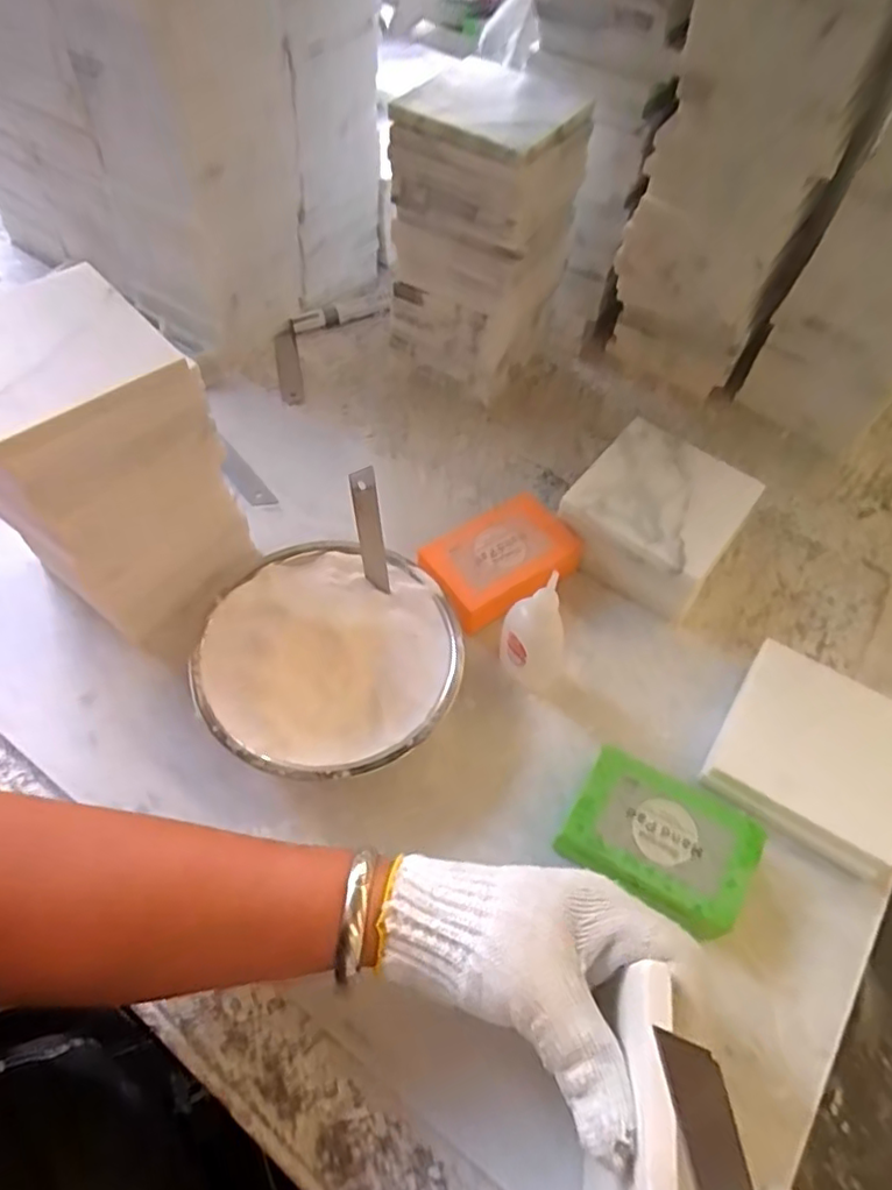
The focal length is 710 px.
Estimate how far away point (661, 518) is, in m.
0.45
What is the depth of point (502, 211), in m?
0.49
